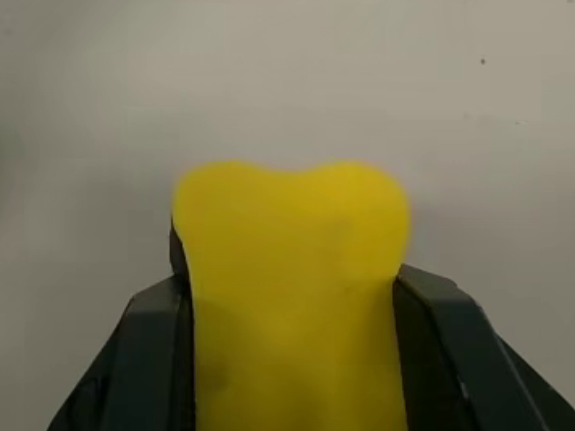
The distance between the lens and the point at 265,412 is 8.1 cm.
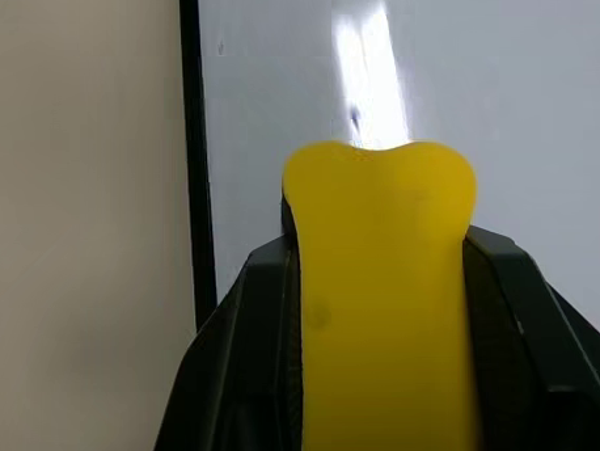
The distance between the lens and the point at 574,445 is 6.2 cm.
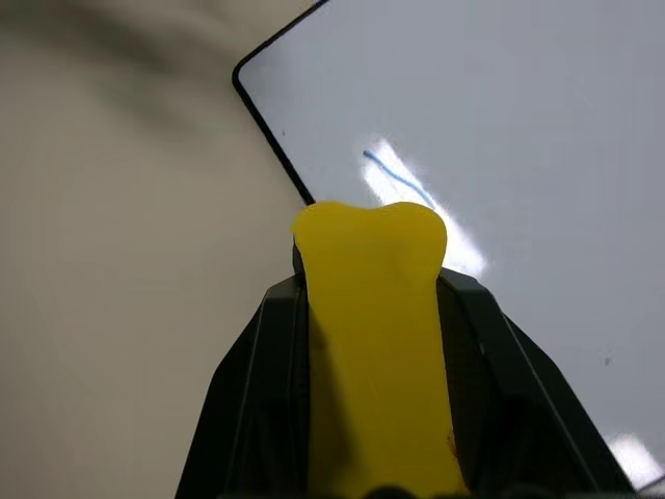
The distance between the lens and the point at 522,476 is 6.2 cm.
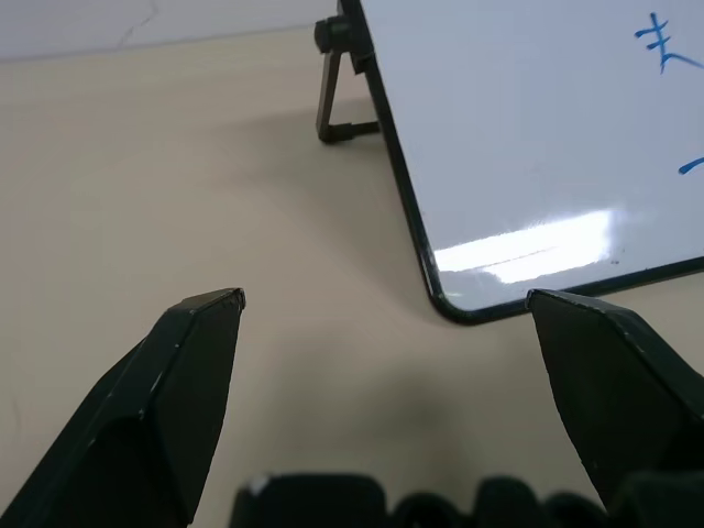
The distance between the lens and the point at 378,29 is 18.4 cm.
